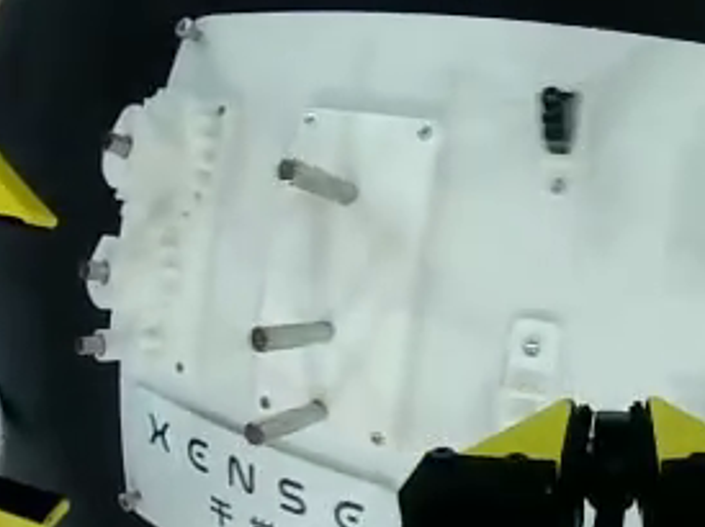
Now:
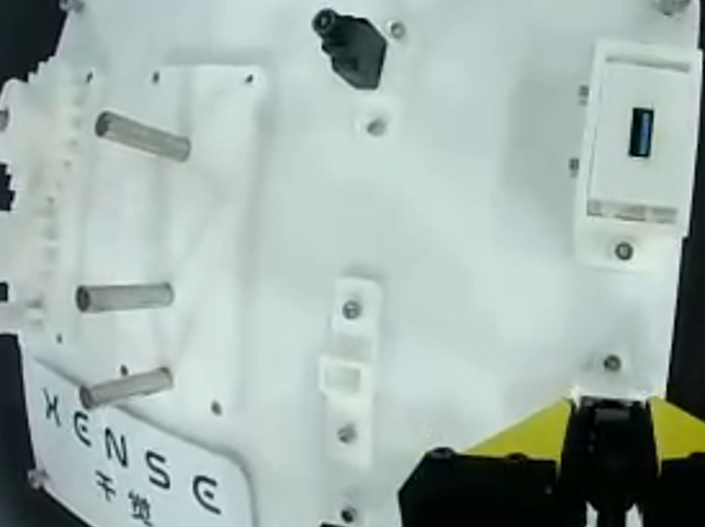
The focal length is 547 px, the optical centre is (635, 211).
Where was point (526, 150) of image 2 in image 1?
[693, 212]
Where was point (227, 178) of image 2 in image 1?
[398, 223]
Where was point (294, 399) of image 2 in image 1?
[463, 427]
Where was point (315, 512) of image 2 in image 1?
out of view
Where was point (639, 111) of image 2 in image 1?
out of view
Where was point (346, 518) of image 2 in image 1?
out of view
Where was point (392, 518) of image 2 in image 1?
out of view
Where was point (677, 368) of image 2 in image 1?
out of view
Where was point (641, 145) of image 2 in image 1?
out of view
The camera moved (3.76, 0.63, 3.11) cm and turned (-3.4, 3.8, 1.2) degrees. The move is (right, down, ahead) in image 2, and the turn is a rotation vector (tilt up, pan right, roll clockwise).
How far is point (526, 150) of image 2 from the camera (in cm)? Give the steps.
Same point in image 1: (693, 212)
Lens distortion: small
Without the rotation = (693, 212) rotated by (3.4, -3.8, -1.2) degrees = (656, 179)
Parallax in x = 656 - 526 = 130 px
Pixels from centre = 656 - 635 = 21 px
Depth = (focal length × move right - pixels from centre × move ahead) / parallax = (547 × 3.76 - 21 × 3.11) / 130 = (2056.72 - 65.31) / 130 = 1991.41 / 130 = 15.3 cm
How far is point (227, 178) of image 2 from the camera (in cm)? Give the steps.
Same point in image 1: (398, 223)
Lens distortion: too large to triangulate
Estimated depth ≈ 14.0 cm
